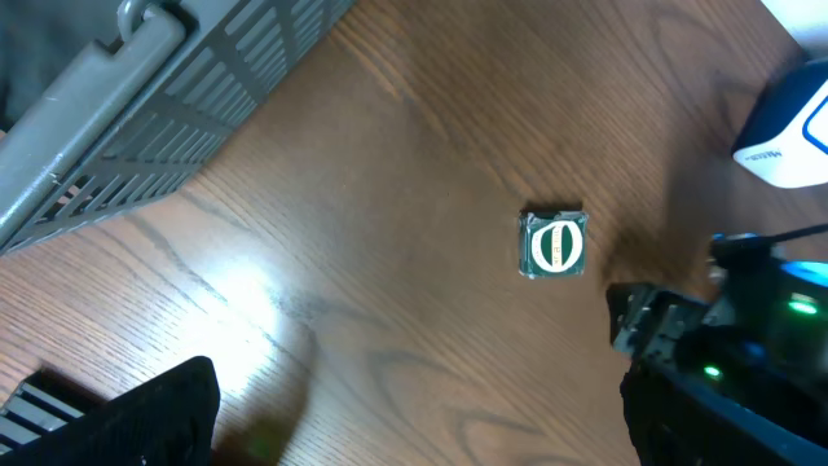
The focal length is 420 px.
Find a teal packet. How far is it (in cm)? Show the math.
Pixel: (553, 231)
Opposite edges: (520, 244), (585, 244)
Size in pixels = 585 - 520 = 65 px
Actual size ≈ 6.4 cm
Distance = focal length · actual size / size in pixels = 420 · 6.4 / 65 = 41.4 cm
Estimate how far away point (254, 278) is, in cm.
39.0
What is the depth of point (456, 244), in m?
0.425
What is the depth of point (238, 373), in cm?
39.5
